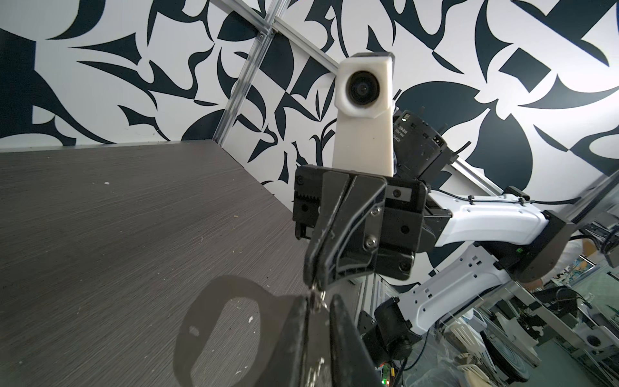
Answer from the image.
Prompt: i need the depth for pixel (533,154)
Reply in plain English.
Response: Along the camera's viewing axis, pixel (533,154) is 58.4 cm out.

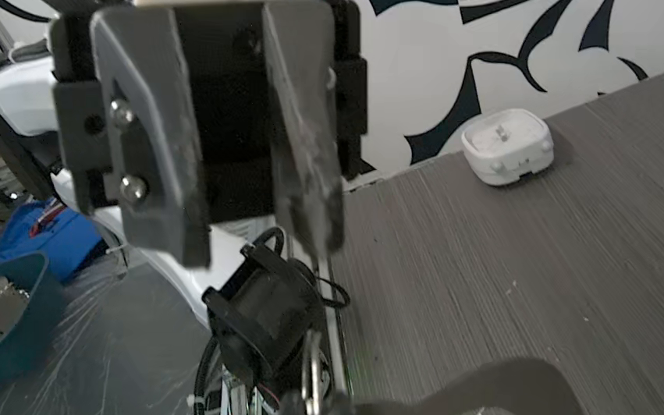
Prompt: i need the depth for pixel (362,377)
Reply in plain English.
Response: Along the camera's viewing axis, pixel (362,377) is 51.6 cm out.

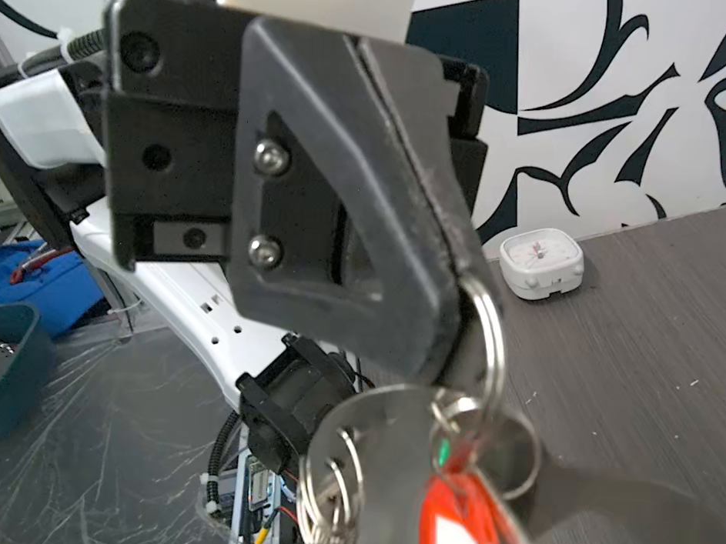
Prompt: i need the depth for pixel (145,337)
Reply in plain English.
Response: Along the camera's viewing axis, pixel (145,337) is 69.6 cm out.

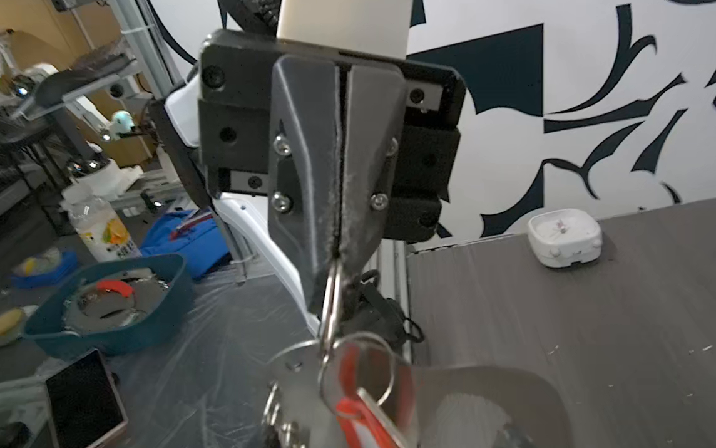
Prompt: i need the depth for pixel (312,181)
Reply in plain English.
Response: Along the camera's viewing axis, pixel (312,181) is 11.2 cm out.

